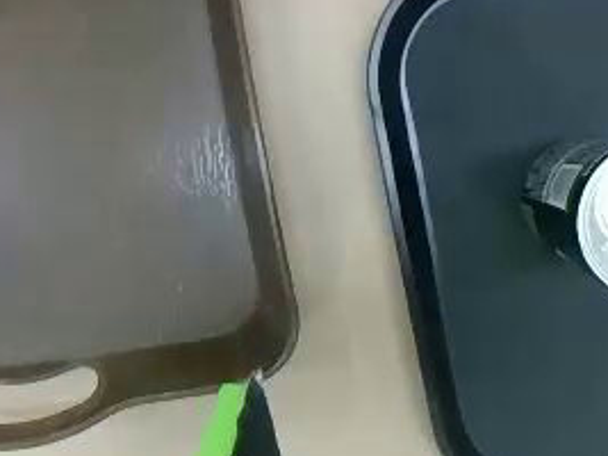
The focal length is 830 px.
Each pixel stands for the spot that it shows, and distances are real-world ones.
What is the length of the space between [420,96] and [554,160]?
0.239 feet

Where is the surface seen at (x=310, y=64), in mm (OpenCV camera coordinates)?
(2, -72, 365)

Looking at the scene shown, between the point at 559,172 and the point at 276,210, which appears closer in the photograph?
the point at 559,172

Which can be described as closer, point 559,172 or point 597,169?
point 597,169

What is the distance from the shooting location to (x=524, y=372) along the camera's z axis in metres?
0.38

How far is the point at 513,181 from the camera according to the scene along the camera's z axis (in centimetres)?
36.3

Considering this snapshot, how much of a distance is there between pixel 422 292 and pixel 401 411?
0.193ft

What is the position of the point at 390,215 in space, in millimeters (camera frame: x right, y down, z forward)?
(38, -5, 366)

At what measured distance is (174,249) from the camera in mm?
376

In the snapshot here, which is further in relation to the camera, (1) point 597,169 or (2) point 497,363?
(2) point 497,363

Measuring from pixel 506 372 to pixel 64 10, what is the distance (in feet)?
0.87

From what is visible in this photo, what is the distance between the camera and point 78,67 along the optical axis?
0.37 m

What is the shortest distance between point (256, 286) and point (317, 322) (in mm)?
33

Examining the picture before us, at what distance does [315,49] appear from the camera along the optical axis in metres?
0.36

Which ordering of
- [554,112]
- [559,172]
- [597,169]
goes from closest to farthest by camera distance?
[597,169], [559,172], [554,112]

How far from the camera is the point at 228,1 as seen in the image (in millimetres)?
360

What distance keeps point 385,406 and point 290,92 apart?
0.15 metres

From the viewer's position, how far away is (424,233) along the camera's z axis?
36.8 cm

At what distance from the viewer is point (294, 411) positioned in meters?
0.39

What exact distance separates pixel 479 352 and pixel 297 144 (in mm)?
127

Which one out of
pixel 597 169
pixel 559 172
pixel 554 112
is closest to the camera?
pixel 597 169

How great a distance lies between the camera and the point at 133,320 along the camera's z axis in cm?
38.2

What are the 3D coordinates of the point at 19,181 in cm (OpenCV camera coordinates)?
(-13.6, -1.9, 37.8)
